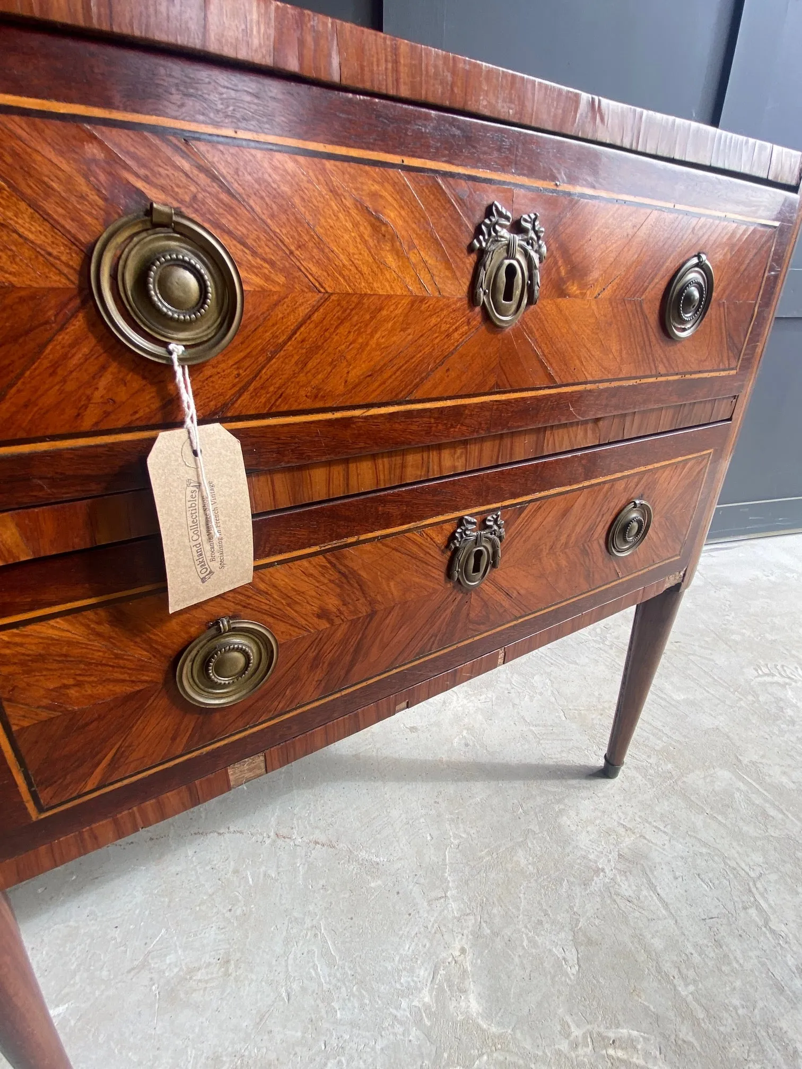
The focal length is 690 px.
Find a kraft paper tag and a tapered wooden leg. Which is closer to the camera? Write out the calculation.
Kraft paper tag: at (192, 519), depth ≈ 35.8 cm
Tapered wooden leg: at (641, 672), depth ≈ 82.5 cm
Comparison: 35.8 < 82.5
Answer: kraft paper tag
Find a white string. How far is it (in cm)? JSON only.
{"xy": [190, 421], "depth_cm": 34.3}
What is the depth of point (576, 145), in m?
0.437
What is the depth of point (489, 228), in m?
0.418
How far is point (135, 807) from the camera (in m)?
0.434
